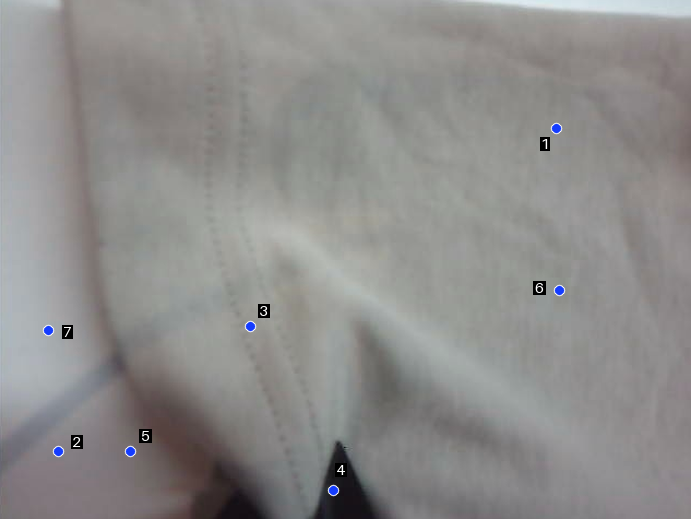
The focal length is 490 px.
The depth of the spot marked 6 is 12.4 centimeters.
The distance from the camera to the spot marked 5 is 9.3 centimeters.
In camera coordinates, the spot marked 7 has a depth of 8.9 centimeters.
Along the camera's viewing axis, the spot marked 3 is 9.9 centimeters out.
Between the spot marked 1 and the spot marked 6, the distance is 4.0 centimeters.
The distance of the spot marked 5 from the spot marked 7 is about 2.7 centimeters.
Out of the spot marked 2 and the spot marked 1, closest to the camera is the spot marked 2.
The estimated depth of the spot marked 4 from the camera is 8.1 centimeters.
